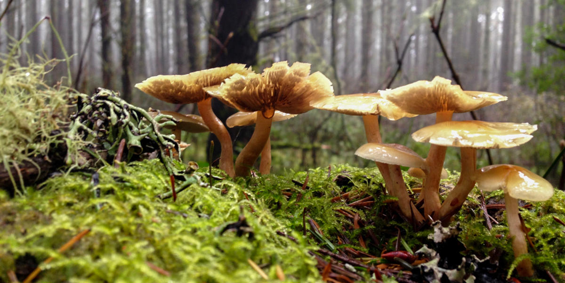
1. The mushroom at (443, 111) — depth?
0.136 m.
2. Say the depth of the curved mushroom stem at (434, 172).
0.137 m.
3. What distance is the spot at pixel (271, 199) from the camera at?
0.143 m.
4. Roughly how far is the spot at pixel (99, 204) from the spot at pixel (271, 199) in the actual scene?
0.065 m.
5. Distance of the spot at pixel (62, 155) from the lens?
0.107 m.
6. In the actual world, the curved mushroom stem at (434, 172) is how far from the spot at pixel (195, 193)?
0.083 m.
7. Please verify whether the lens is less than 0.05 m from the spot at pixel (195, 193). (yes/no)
No.
